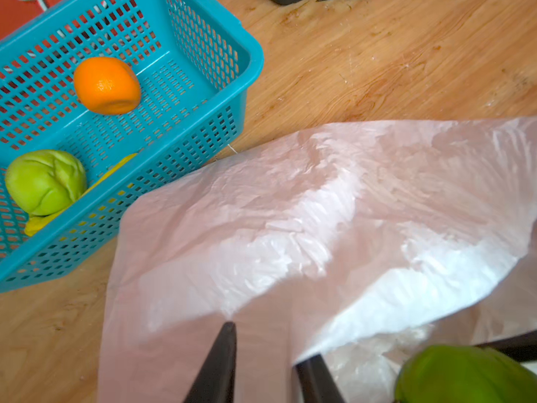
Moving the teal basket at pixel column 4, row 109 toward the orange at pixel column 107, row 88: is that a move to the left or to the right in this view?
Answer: right
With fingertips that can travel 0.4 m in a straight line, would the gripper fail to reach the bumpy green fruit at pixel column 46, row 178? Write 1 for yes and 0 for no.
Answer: 0
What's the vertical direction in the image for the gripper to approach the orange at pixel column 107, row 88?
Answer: up
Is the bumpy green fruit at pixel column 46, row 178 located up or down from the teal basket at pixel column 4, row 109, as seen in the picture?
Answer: down
